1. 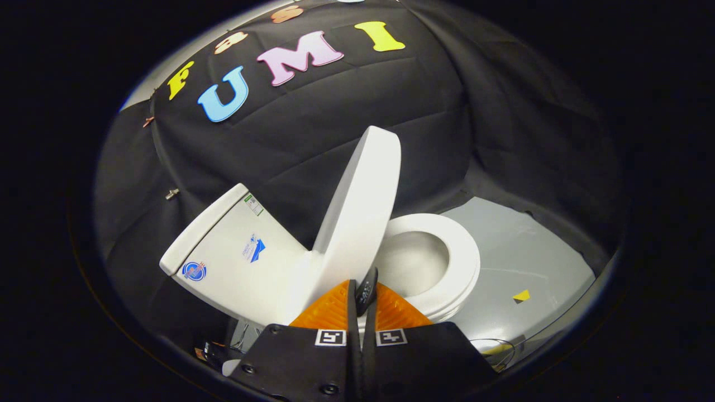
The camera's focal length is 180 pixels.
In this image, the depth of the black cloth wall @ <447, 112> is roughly 66.2cm.
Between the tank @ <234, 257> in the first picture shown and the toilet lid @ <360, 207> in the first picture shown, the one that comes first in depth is the toilet lid.
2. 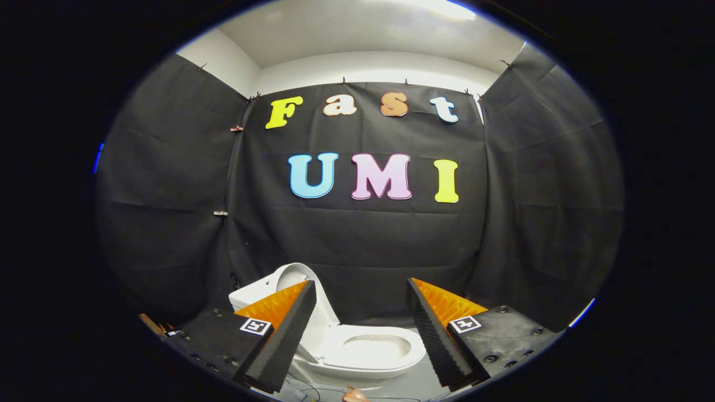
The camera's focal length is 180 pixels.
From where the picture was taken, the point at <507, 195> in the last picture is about 84.2cm away.
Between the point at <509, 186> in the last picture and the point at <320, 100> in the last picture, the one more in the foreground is the point at <509, 186> in the last picture.
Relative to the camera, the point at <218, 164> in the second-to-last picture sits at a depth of 67.5cm.
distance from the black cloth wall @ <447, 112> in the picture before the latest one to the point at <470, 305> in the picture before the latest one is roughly 87.0cm
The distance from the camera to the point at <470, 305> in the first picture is 38.2cm.
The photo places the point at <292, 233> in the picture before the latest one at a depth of 91.9cm.
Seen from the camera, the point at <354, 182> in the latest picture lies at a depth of 103.9cm.
